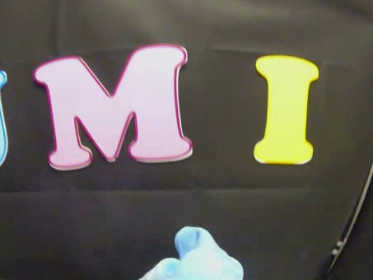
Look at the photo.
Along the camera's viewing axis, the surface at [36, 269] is 654 mm out.
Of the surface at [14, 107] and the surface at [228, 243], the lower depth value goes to the surface at [14, 107].
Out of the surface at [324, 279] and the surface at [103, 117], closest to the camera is the surface at [103, 117].
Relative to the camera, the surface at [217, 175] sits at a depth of 630 mm.
